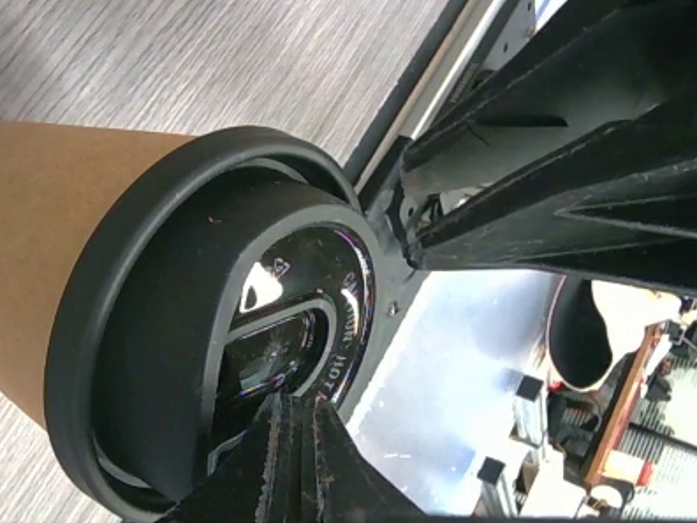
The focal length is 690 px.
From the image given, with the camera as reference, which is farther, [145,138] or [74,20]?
[74,20]

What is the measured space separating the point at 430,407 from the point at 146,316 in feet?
1.601

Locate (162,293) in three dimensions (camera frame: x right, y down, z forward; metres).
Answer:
(-0.032, 0.005, 0.116)

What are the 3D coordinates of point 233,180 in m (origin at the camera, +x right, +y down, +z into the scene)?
(-0.022, -0.015, 0.132)

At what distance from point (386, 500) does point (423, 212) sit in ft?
1.162

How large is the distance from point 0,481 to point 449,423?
1.566 ft

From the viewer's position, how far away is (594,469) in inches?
117.09

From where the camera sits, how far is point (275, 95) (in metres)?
0.293

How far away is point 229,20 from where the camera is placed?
258 mm

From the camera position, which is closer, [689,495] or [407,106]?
[407,106]

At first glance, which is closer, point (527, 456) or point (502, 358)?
point (502, 358)

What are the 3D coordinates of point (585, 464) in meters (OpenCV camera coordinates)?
(1.050, 0.901, 3.054)

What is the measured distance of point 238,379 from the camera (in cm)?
13.2

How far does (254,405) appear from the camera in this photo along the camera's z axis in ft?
0.452

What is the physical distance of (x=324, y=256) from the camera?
14.4 cm

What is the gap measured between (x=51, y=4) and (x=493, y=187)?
13.3 centimetres

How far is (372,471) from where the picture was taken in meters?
0.097

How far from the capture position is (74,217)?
12.5cm

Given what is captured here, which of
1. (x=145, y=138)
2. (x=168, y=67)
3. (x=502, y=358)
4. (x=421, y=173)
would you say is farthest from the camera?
(x=502, y=358)

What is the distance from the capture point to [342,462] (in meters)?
0.099

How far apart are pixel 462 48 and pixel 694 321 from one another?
151.19 inches

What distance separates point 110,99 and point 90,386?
132 mm

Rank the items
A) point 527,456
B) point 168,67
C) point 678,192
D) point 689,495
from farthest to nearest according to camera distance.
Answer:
point 689,495 → point 527,456 → point 168,67 → point 678,192
